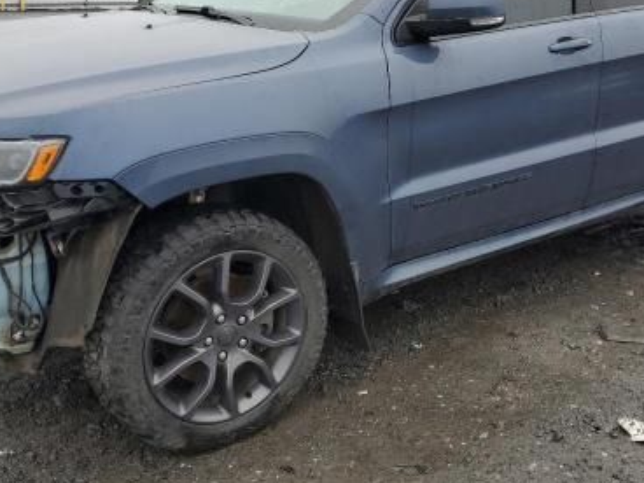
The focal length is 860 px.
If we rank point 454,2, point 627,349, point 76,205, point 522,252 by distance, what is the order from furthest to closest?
point 522,252 > point 627,349 > point 454,2 > point 76,205

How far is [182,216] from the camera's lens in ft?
9.02

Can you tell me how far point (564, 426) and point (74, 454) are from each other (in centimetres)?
168

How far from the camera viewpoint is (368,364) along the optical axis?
3527mm

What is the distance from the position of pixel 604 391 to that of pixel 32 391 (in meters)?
2.17

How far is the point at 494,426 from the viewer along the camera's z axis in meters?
3.07

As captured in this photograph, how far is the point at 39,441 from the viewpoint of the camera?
3.00 m

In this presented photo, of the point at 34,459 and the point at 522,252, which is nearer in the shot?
the point at 34,459

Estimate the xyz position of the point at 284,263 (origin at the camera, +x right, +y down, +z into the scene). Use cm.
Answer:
(-13, 7, 289)

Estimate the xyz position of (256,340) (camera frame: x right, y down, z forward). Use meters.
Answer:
(-0.22, 0.33, 2.90)

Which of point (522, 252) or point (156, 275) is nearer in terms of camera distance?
point (156, 275)

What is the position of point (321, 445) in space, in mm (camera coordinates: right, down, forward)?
(-2, 689, 2975)

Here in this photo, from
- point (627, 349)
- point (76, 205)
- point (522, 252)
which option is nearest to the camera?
point (76, 205)

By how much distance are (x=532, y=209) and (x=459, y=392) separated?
832 mm

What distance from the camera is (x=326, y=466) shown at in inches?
113

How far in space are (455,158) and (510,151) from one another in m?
0.30

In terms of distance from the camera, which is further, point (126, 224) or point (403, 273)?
point (403, 273)

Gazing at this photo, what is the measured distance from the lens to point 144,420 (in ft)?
8.94

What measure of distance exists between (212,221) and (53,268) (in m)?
0.50

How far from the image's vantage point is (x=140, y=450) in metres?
2.95

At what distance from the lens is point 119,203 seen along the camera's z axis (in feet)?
8.14

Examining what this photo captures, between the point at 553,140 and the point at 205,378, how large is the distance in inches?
68.3

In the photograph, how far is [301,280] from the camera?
2949 mm
